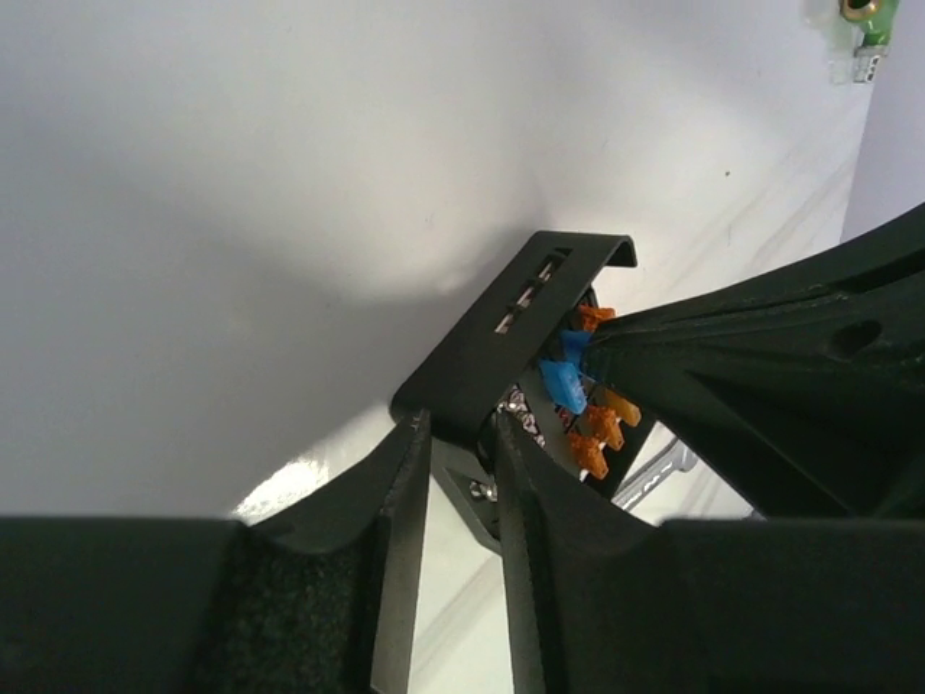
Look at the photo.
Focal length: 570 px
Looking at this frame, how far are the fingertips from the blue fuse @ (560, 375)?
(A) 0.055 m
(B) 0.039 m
B

